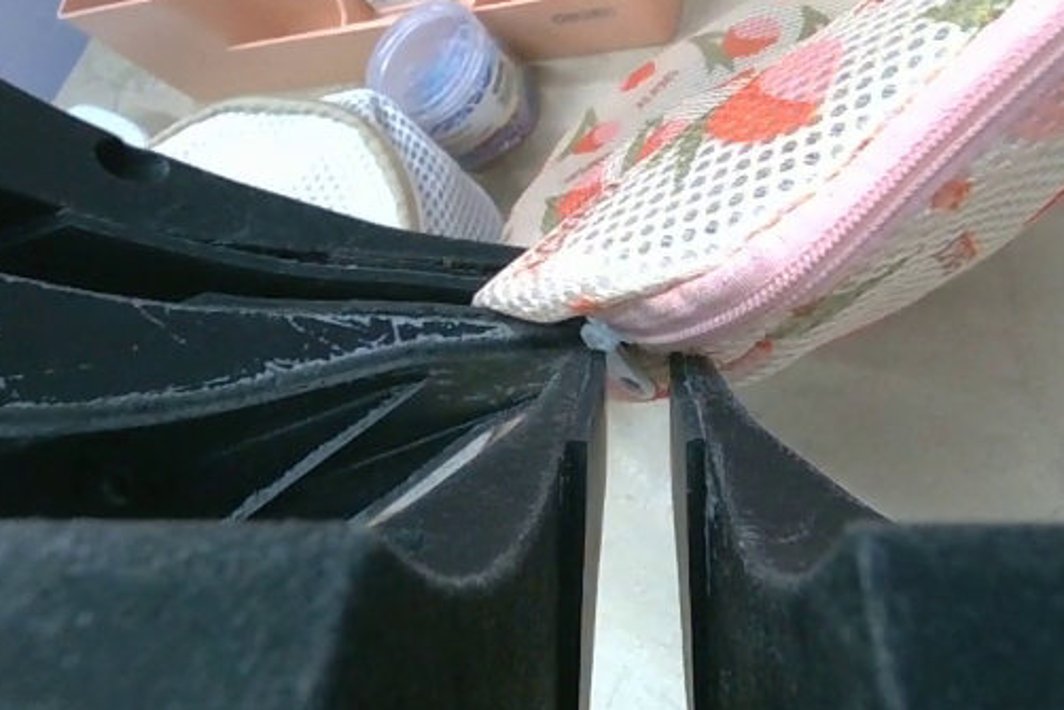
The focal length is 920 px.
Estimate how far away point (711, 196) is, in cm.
12.1
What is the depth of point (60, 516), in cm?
11.8
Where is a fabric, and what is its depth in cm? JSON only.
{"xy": [838, 145], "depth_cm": 11.2}
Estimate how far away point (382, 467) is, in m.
0.152
